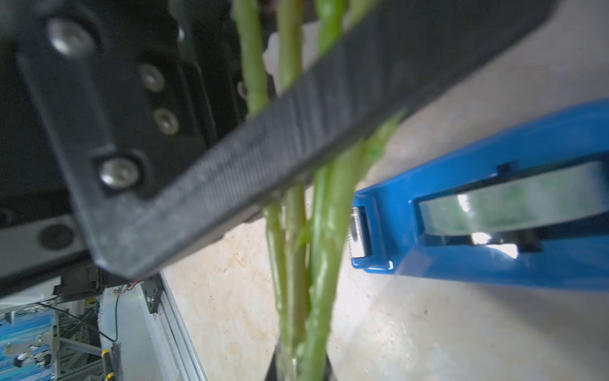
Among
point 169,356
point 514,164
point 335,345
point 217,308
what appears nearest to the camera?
point 514,164

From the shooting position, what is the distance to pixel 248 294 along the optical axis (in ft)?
0.774

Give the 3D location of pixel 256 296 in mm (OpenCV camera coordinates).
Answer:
(-48, 98, 227)

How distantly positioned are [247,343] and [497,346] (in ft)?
0.718

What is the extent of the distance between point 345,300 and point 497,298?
8.8 cm

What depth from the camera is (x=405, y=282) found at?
0.135 metres

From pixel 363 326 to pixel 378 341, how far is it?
0.49 inches

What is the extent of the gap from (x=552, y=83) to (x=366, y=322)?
0.514 ft

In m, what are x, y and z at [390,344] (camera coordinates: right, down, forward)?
(0.058, 0.090, 0.140)

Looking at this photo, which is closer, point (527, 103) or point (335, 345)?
point (527, 103)

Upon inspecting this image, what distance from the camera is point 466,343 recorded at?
4.53 inches

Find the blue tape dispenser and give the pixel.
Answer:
(494, 237)

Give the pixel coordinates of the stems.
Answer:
(296, 263)

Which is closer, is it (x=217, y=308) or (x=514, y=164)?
(x=514, y=164)

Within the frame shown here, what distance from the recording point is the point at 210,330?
0.940 feet

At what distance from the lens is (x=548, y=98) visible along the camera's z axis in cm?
9.7

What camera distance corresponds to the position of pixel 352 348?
0.157m

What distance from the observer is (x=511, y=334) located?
10.4 centimetres

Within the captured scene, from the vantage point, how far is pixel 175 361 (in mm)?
355
